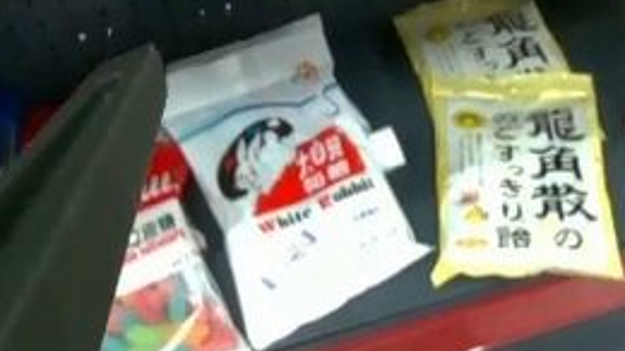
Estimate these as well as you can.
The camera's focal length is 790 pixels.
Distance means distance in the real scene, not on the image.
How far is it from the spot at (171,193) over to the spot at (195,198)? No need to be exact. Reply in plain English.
Looks like 3 cm.
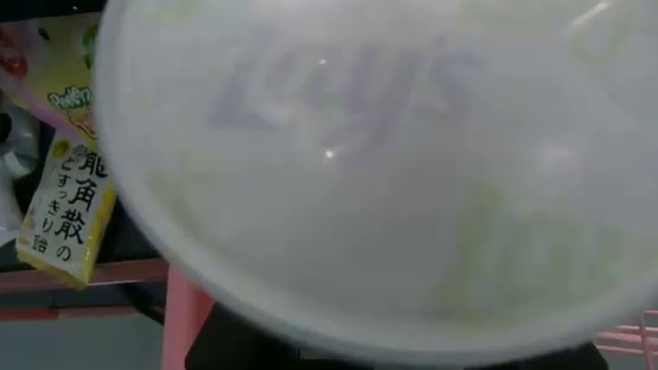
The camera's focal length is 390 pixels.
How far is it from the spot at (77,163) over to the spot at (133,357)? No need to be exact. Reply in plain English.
Looks like 72 cm.
